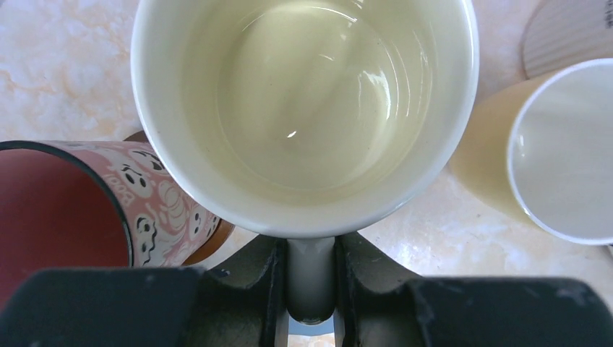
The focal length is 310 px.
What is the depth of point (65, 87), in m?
0.243
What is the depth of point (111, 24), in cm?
23.7
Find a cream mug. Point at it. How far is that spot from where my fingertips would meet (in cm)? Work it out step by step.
Where the fingertips would meet: at (311, 214), depth ≈ 14.9 cm
Cream mug: at (305, 97), depth ≈ 12.9 cm
Forward = object depth - fingertip depth = 12.9 - 14.9 = -2.0 cm
Right of the fingertips ≈ -0.3 cm
Down from the fingertips ≈ -5.1 cm
Straight-line distance = sqrt(forward^2 + right^2 + down^2) = sqrt((-2.0)^2 + (-0.3)^2 + (-5.1)^2) = 5.5 cm
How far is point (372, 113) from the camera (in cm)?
12.5
